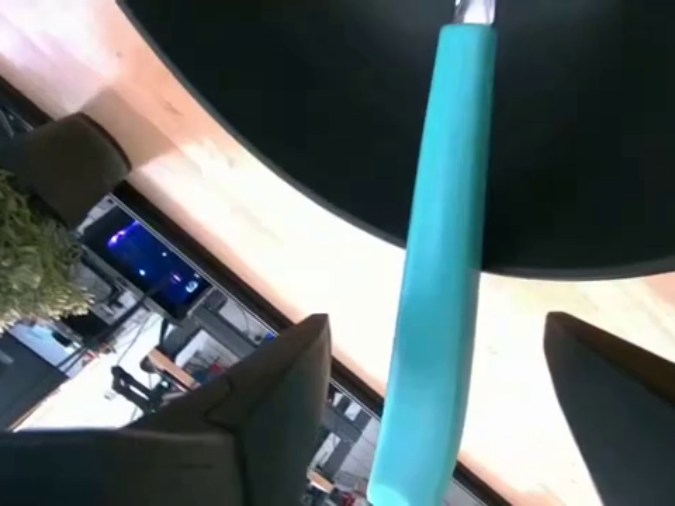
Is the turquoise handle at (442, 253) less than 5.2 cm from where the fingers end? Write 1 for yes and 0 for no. 1
